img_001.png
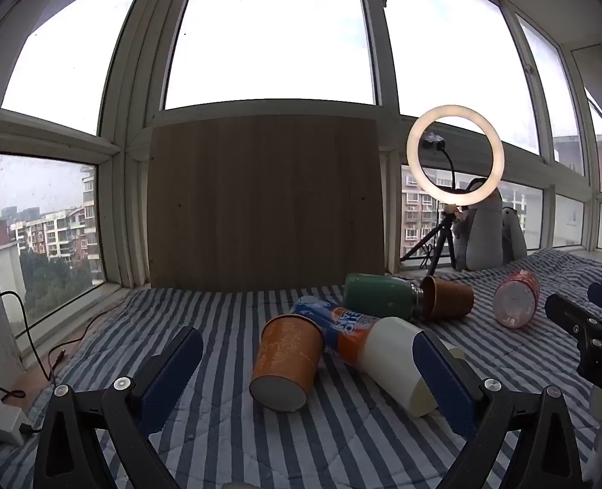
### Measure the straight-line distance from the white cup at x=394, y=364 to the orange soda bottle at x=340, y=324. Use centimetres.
8.6

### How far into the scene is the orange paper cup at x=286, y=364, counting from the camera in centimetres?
20.5

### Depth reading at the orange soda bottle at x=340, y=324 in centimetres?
27.6

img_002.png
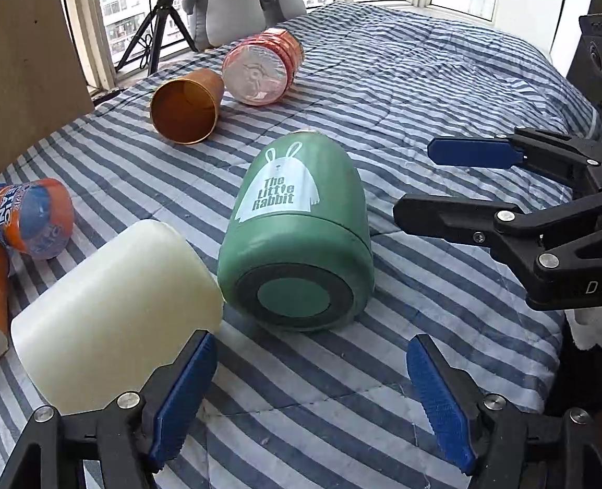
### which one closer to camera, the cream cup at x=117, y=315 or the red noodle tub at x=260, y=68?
cream cup

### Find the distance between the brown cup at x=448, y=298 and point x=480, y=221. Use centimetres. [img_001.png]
43.7

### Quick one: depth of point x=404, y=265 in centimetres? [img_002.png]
20.7

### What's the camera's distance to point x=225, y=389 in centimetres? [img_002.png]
15.7

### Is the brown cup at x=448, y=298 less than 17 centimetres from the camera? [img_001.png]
nope

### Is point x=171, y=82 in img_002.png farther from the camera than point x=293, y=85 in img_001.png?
nope

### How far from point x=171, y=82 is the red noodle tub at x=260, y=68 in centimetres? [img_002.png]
10.7

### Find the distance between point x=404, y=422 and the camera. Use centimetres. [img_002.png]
14.1

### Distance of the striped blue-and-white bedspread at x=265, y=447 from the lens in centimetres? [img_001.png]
16.0

